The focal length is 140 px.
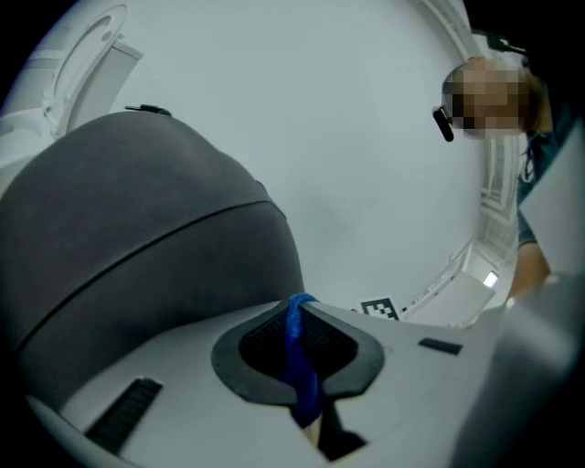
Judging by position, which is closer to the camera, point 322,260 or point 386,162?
point 386,162

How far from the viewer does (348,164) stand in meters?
0.65

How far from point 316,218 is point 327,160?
31.6cm

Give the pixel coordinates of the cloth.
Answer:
(297, 352)

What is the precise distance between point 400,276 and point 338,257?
2.795 feet

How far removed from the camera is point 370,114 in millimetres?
519

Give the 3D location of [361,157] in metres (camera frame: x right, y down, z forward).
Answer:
(0.371, -0.407, 0.631)

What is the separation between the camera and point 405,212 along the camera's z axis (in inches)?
32.23

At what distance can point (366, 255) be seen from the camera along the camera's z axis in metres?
0.96

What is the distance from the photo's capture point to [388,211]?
79.9 centimetres

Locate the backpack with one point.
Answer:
(137, 239)

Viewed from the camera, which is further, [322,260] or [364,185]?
[322,260]

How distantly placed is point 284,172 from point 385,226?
0.76 meters

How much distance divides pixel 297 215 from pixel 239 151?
442 mm

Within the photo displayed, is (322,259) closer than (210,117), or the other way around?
(210,117)

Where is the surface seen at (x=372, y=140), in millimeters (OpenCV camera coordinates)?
(429, -499, 587)

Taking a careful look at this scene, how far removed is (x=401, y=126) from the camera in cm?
54.3

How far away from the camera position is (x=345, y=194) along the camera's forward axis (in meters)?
0.73

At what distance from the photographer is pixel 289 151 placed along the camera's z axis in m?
0.60
